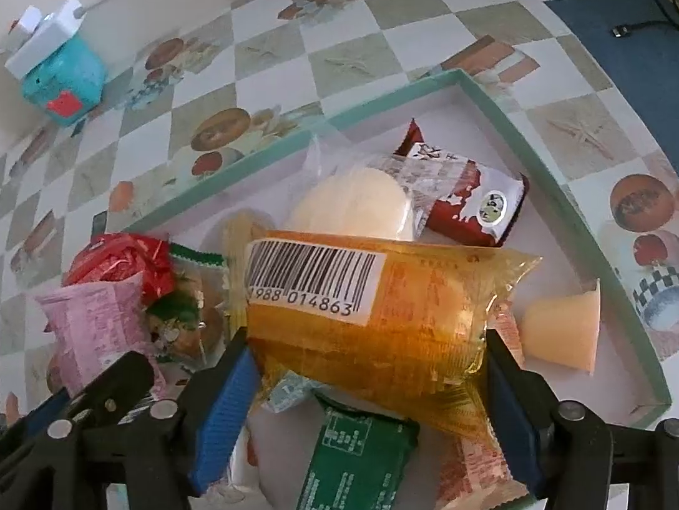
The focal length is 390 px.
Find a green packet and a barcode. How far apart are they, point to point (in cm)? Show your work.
Green packet: at (361, 452), depth ≈ 15.0 cm
Barcode: at (326, 280), depth ≈ 10.8 cm
Difference in the image plane ≈ 8.4 cm
Depth difference = 15.0 − 10.8 = 4.2 cm
Total distance = √(difference in the image plane² + depth difference²) = √(8.4² + 4.2²) = 9.4 cm
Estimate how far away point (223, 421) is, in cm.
7.7
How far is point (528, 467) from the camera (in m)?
0.064
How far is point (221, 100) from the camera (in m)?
0.295
